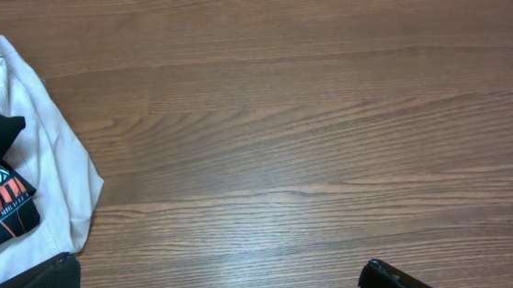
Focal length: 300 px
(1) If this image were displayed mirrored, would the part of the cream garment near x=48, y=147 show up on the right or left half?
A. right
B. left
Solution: A
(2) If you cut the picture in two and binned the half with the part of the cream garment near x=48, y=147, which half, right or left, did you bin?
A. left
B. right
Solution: A
